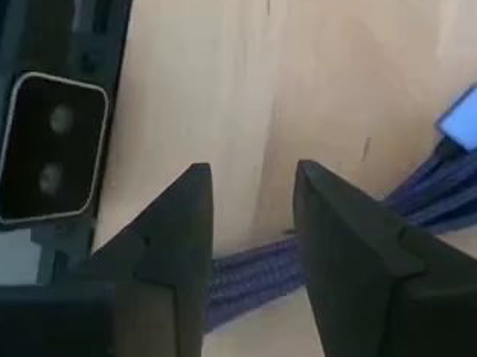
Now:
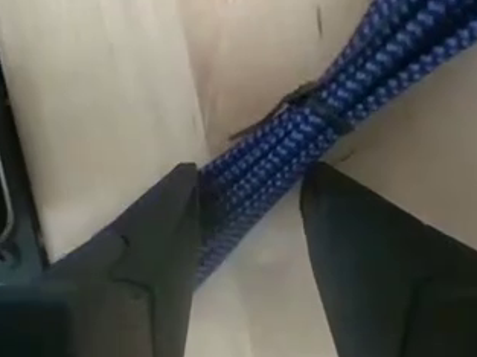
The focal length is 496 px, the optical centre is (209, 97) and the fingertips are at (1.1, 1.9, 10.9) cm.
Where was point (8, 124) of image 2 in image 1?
[107, 127]
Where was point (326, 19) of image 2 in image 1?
[373, 148]
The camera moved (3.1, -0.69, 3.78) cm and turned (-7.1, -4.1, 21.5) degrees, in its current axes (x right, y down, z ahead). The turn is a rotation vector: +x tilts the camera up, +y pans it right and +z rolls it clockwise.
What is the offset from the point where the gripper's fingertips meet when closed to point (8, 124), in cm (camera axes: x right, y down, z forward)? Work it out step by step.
In image 1: (107, 127)
Lens distortion: small
Corrected for the turn = (107, 127) rotated by (7.1, 4.1, -21.5) degrees = (150, 95)
Disparity in x = 150 - 8 = 142 px
Pixels from centre = 150 - 209 = -59 px
Depth = (focal length · move right - pixels from centre · move ahead) / disparity = (496 · 3.1 - (-59) · 3.78) / 142 = (1537.6 - (-223.02)) / 142 = 1760.62 / 142 = 12.4 cm
Right of the camera = (x - centre x) · depth / focal length = (8 - 209) · 12.4 / 496 = -5.0 cm
Down from the camera = (y - centre y) · depth / focal length = (124 - 97) · 12.4 / 496 = 0.7 cm
Offset = (right, down, depth) - fingertips = (-5.0, 0.7, 12.4) - (1.1, 1.9, 10.9) = (-6.1, -1.2, 1.5) cm
Between the fingers? no
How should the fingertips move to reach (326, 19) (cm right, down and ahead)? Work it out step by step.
In image 1: (373, 148)
Lens distortion: small
Corrected for the turn = (373, 148) rotated by (7.1, 4.1, -21.5) degrees = (409, 16)
Disparity in x = 409 - 326 = 83 px
Pixels from centre = 409 - 209 = 200 px
Depth = (focal length · move right - pixels from centre · move ahead) / disparity = (496 · 3.1 - 200 · 3.78) / 83 = (1537.6 - 756) / 83 = 781.6 / 83 = 9.4 cm
Right of the camera = (x - centre x) · depth / focal length = (326 - 209) · 9.4 / 496 = 2.2 cm
Down from the camera = (y - centre y) · depth / focal length = (19 - 97) · 9.4 / 496 = -1.5 cm
Offset = (right, down, depth) - fingertips = (2.2, -1.5, 9.4) - (1.1, 1.9, 10.9) = (1.1, -3.4, -1.5) cm
Between the fingers? no
